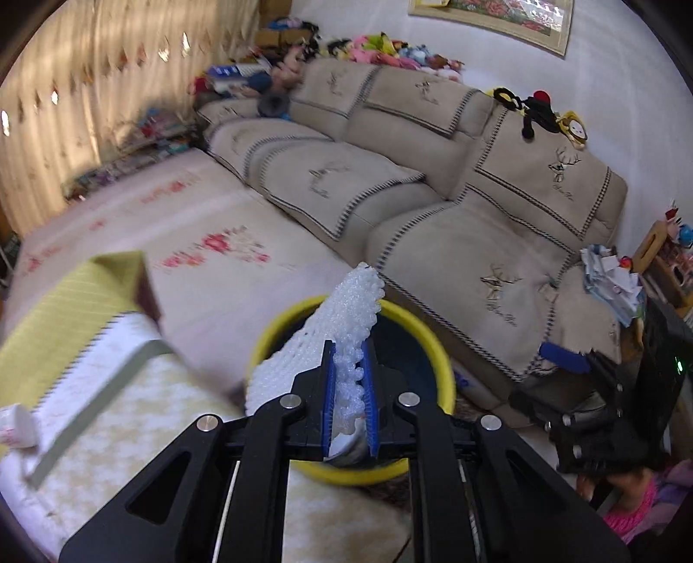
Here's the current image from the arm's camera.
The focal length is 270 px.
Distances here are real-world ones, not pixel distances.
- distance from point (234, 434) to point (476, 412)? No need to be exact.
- 108 cm
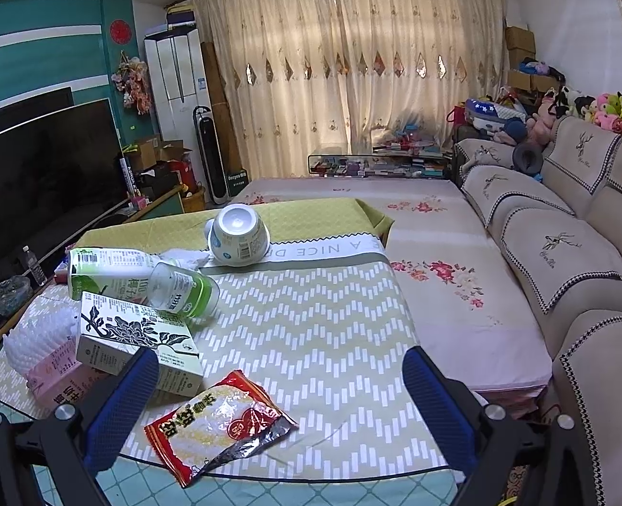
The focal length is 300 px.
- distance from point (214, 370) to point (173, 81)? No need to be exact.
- 274 cm
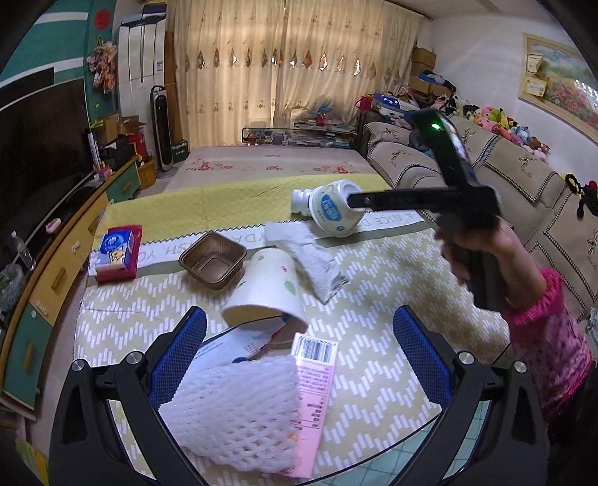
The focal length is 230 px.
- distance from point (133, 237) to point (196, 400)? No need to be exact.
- 28 cm
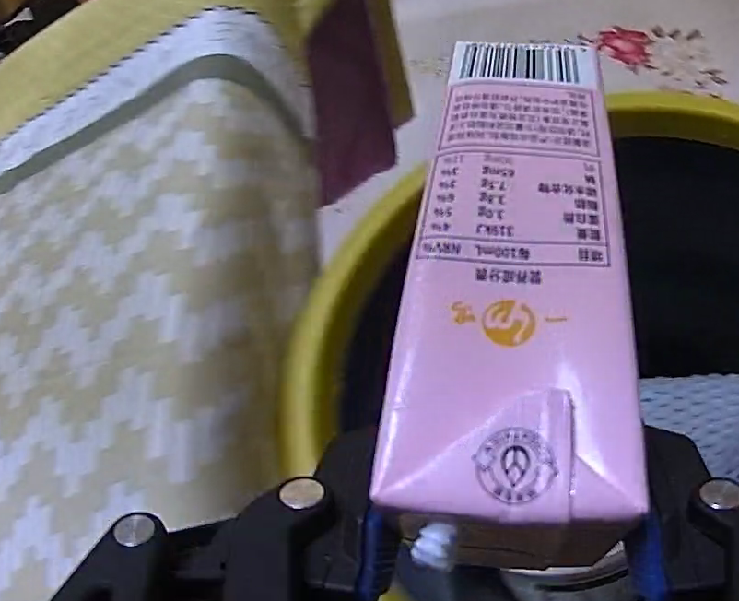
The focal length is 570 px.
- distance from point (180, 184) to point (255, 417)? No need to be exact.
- 9 cm
